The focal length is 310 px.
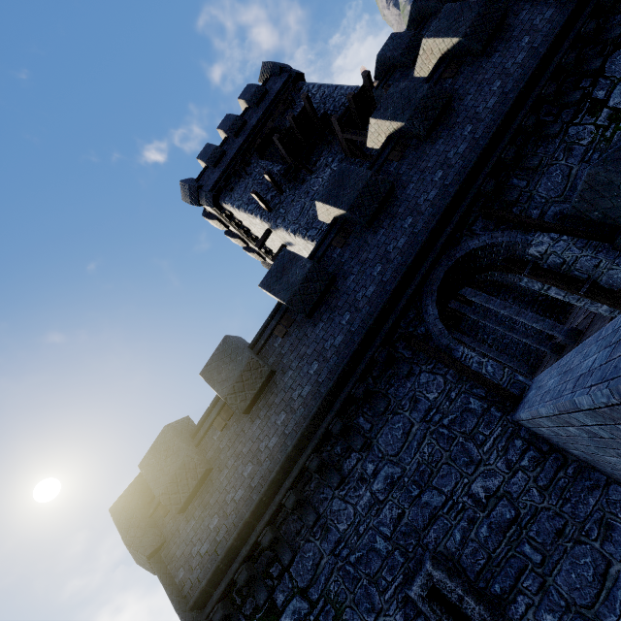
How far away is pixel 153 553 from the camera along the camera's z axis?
7.87 meters

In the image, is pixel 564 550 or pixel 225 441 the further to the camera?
pixel 225 441

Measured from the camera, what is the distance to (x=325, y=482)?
732cm

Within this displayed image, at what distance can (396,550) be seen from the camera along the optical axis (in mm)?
6316

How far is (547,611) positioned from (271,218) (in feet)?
56.5

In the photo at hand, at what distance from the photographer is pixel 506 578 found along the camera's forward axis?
18.1ft

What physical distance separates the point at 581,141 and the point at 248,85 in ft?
68.6

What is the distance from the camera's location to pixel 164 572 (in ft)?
25.2

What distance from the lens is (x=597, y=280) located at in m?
6.86

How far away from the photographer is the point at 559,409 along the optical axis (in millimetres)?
3131

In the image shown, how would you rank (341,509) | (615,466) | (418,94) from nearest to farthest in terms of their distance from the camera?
(615,466)
(341,509)
(418,94)

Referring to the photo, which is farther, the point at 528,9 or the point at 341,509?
the point at 528,9

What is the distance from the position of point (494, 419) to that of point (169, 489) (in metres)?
7.92

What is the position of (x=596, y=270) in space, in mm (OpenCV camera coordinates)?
(6058, -854, 6582)

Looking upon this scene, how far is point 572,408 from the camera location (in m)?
2.75

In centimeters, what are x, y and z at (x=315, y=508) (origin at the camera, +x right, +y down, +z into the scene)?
(12, 462, 722)

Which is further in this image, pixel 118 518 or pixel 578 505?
pixel 118 518

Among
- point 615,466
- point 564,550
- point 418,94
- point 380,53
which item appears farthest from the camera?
point 380,53

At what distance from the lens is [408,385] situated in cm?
726

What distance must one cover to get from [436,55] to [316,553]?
14.1m

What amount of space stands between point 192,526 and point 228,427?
8.18 ft

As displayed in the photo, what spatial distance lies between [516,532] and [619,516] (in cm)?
160

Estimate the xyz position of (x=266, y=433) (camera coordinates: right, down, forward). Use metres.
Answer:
(-1.12, 3.10, 7.85)
